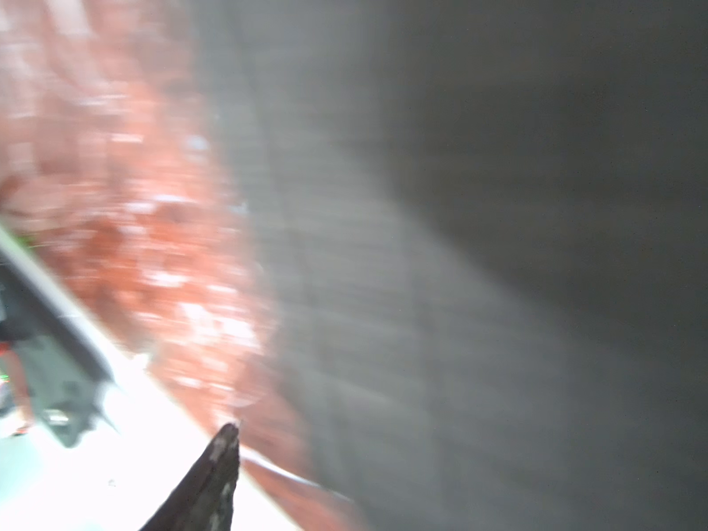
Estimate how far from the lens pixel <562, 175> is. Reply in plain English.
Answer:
From where the picture was taken, pixel <562, 175> is about 2.9 in away.
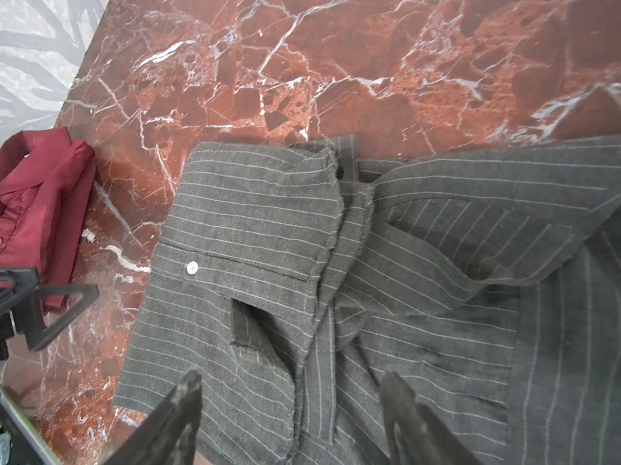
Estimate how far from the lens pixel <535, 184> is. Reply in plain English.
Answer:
From where the picture was taken, pixel <535, 184> is about 7.4 in away.
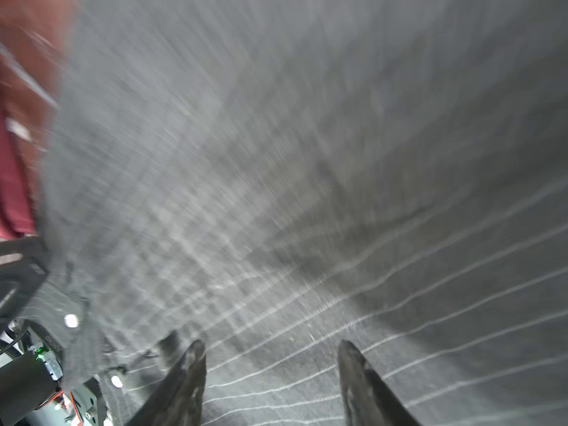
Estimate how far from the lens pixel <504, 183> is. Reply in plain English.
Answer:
From where the picture was taken, pixel <504, 183> is about 3.2 in away.
